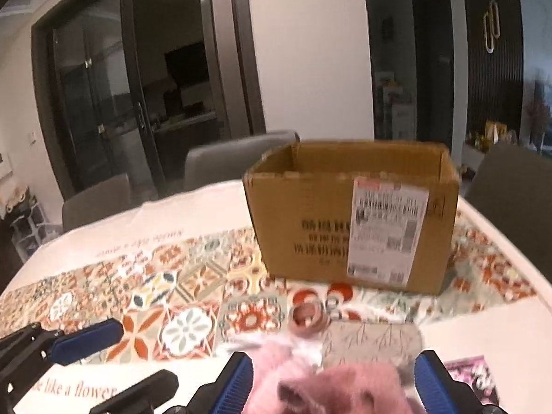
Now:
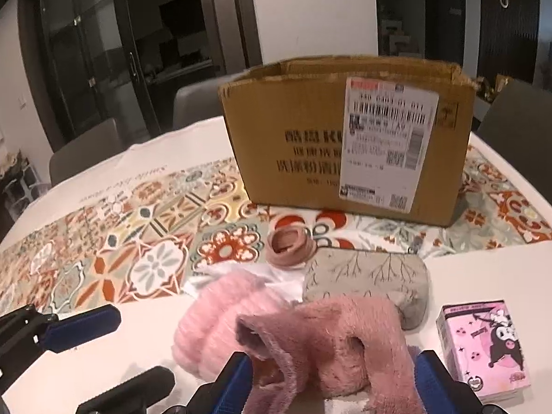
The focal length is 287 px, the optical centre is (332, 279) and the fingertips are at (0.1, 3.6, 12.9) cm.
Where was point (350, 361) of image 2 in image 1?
[363, 411]
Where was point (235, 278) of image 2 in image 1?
[271, 349]
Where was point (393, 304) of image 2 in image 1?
[395, 366]
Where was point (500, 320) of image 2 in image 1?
[479, 372]
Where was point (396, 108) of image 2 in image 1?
[394, 203]
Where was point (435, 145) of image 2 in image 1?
[426, 232]
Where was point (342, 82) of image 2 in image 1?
[350, 182]
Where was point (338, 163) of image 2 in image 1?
[346, 247]
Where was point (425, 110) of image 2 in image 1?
[418, 203]
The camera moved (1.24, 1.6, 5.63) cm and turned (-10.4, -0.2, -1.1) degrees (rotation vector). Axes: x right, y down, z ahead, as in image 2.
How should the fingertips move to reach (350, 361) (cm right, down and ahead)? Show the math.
Same point in image 1: (363, 411)
Lens distortion: too large to triangulate
Estimated depth ≈ 16.4 cm
Right of the camera ≈ 1.1 cm
Down from the camera ≈ 4.9 cm
Offset = (right, down, depth) - fingertips = (1.1, 4.9, 16.4) - (0.1, 3.6, 12.9) = (1.0, 1.3, 3.5) cm
Between the fingers? no
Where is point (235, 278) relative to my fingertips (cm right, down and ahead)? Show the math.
Same point in image 1: (271, 349)
Lens distortion: small
Without the rotation = (271, 349) rotated by (10.4, 0.2, 1.1) degrees = (273, 294)
Parallax in x = 273 - 235 = 38 px
Pixels from centre = 273 - 332 = -59 px
Depth = (focal length × move right - pixels from centre × move ahead) / parallax = (287 × 1.24 - (-59) × 5.63) / 38 = (355.88 - (-332.17)) / 38 = 688.05 / 38 = 18.1 cm
Right of the camera ≈ -6.4 cm
Down from the camera ≈ 0.0 cm
Offset = (right, down, depth) - fingertips = (-6.4, 0.0, 18.1) - (0.1, 3.6, 12.9) = (-6.5, -3.6, 5.2) cm
Between the fingers? no
